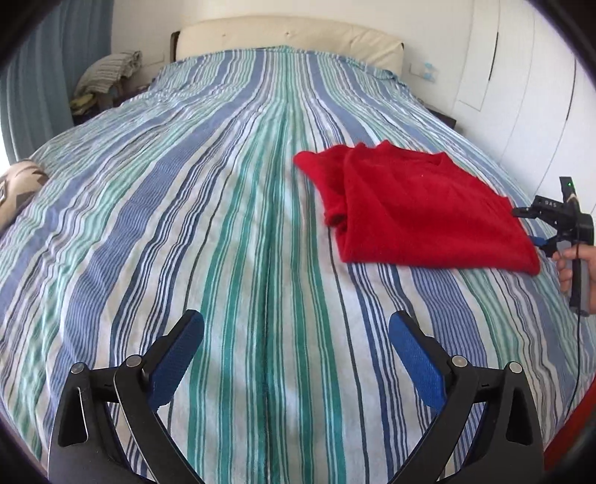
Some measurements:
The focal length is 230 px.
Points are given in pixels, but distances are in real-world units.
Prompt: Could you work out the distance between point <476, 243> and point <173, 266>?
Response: Roughly 33.0 centimetres.

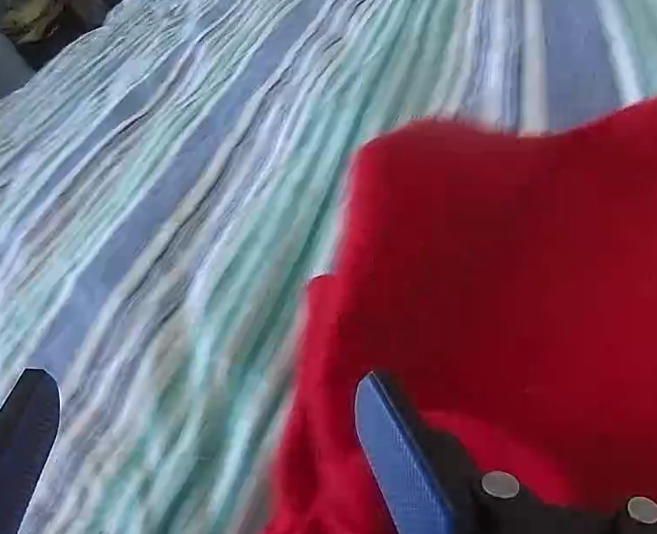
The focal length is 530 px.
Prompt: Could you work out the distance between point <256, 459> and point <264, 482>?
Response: Roughly 1.3 centimetres.

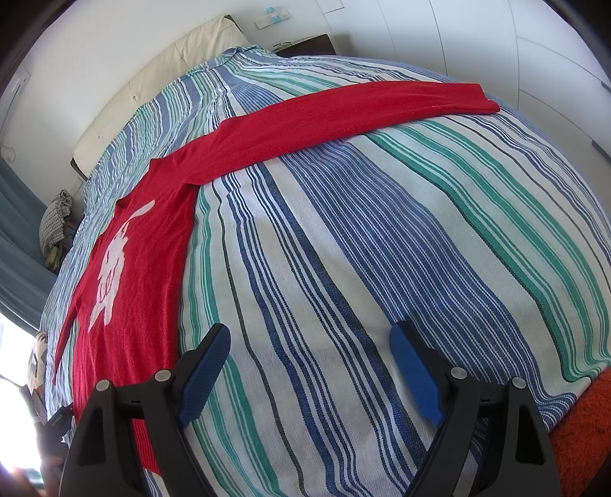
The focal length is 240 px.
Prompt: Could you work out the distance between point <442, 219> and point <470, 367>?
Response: Roughly 7.6 centimetres.

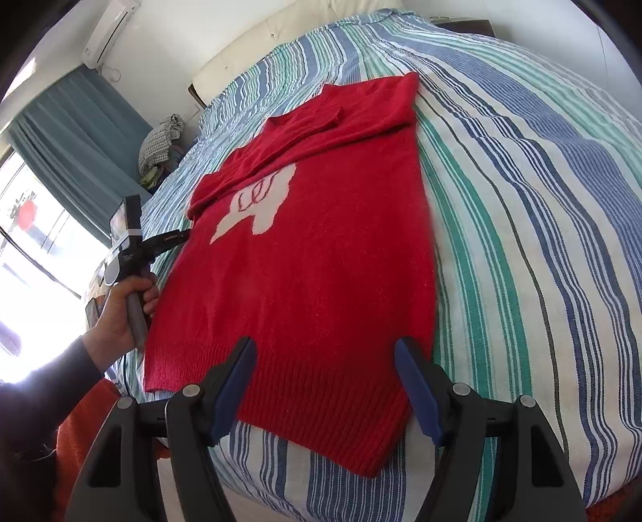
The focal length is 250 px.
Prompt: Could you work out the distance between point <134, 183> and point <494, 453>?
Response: Roughly 247.8 centimetres.

